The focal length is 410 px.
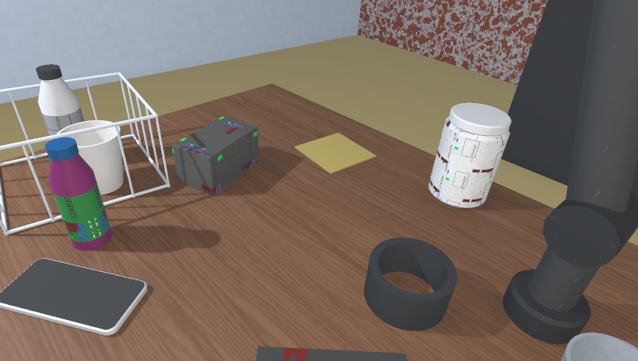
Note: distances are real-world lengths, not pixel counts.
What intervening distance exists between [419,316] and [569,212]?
17.2 cm

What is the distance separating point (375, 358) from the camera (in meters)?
0.320

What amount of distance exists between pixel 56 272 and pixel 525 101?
2310 millimetres

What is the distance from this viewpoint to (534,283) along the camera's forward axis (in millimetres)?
433

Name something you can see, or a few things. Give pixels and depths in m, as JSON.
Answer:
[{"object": "jar", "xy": [469, 154], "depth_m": 0.566}, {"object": "tile", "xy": [335, 152], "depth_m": 0.733}, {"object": "bottle", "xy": [77, 195], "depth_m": 0.454}]

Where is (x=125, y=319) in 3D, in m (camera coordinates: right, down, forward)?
(-0.202, 0.145, 0.416)

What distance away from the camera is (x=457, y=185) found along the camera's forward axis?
1.956ft

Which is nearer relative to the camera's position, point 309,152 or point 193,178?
point 193,178

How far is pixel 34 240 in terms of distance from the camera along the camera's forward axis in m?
0.505

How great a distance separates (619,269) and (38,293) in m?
0.699

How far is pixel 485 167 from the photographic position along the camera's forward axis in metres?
0.575

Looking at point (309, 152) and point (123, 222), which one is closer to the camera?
point (123, 222)

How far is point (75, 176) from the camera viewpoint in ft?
1.463

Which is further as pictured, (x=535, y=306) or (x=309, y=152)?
(x=309, y=152)

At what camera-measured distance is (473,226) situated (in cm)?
58.7

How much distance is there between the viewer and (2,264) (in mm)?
468

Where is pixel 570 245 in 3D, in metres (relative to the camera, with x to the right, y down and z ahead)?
(0.230, 0.059, 0.375)

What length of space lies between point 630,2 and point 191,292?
47.3 cm
